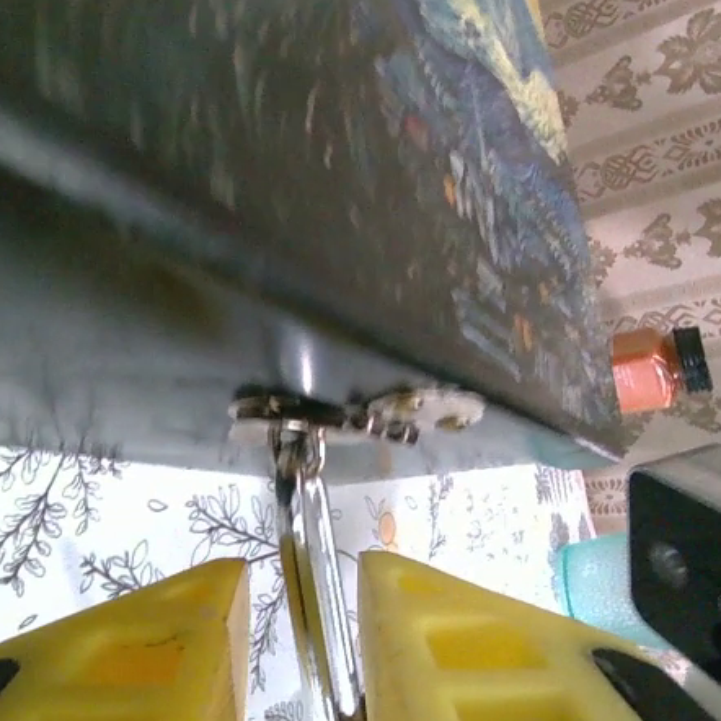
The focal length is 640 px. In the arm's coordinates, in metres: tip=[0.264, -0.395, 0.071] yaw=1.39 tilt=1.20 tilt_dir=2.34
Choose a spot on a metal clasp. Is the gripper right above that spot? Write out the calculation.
Metal clasp: at (353, 410)
Where the gripper would land: (304, 585)
Offset right in the image ≈ -0.009 m, after correcting for the viewing angle (in raw pixels, the point is right of the landing spot)
Offset up in the image ≈ 0.022 m
Image right, in the arm's axes = (cos(yaw), sin(yaw)) = (cos(1.39), sin(1.39)) = (0.180, 0.984)
Image up, in the arm's axes = (-sin(yaw), cos(yaw)) = (-0.984, 0.180)
Move = offset right * image right + offset up * image up = -0.009 * (0.180, 0.984) + 0.022 * (-0.984, 0.180) = (-0.023, -0.005) m
Goal = tip + move = (0.264, -0.395) + (-0.023, -0.005) = (0.241, -0.400) m
Length of the move = sqrt((-0.023)^2 + (-0.005)^2) = 0.024 m
Lined up (within 0.02 m)? 0.024 >= 0.02, so no
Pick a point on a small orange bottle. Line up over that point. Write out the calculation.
Small orange bottle: at (646, 372)
Where the gripper would land: (304, 585)
Offset right in the image ≈ 0.330 m
Offset up in the image ≈ 0.134 m
Image right, in the arm's axes = (cos(yaw), sin(yaw)) = (cos(1.39), sin(1.39)) = (0.180, 0.984)
Image up, in the arm's axes = (-sin(yaw), cos(yaw)) = (-0.984, 0.180)
Move = offset right * image right + offset up * image up = 0.330 * (0.180, 0.984) + 0.134 * (-0.984, 0.180) = (-0.072, 0.349) m
Goal = tip + move = (0.264, -0.395) + (-0.072, 0.349) = (0.192, -0.046) m
Length of the move = sqrt((-0.072)^2 + 0.349^2) = 0.356 m
Lined up already (within 0.02 m)? 0.356 >= 0.02, so no
